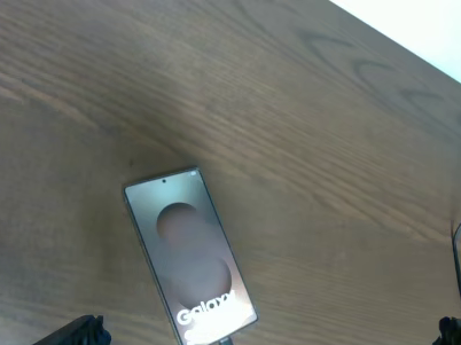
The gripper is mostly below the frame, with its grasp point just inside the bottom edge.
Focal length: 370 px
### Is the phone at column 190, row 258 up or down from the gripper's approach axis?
Down.

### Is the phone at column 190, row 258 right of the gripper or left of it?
Left.

